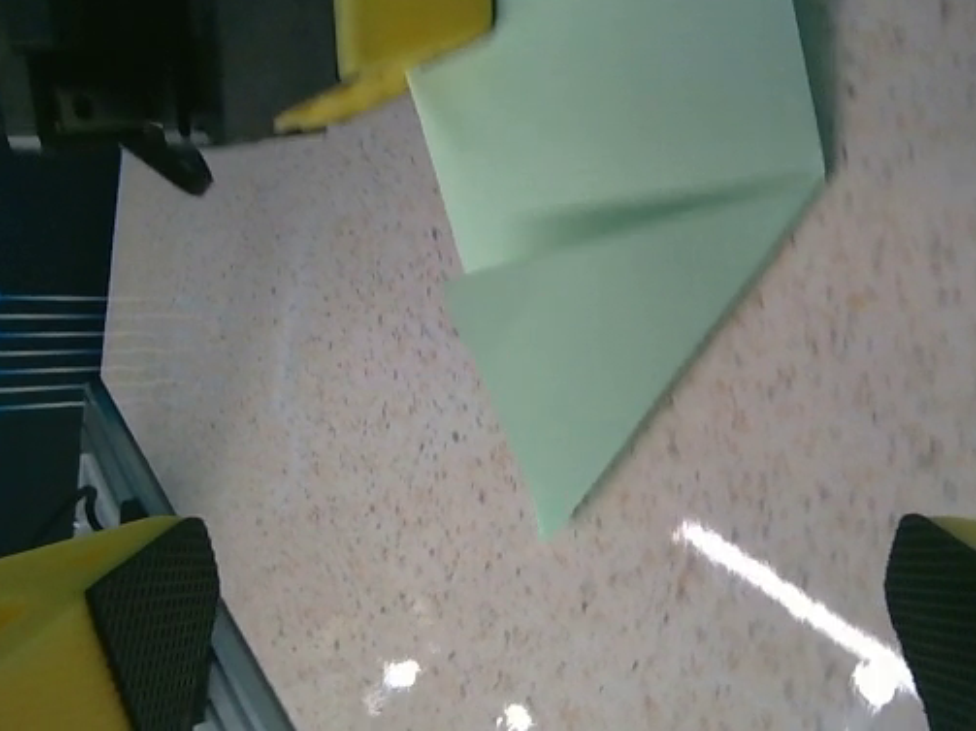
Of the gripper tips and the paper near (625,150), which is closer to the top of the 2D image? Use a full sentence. The paper near (625,150) is closer to the top edge than the gripper tips.
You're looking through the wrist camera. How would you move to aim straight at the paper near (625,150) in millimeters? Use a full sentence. Depth aside, aligning with the paper near (625,150) needs a move of 19 millimetres right and 17 millimetres up.
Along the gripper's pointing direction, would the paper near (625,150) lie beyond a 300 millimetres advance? No.
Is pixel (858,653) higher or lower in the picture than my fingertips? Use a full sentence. In the picture, pixel (858,653) appears lower than the fingertips.
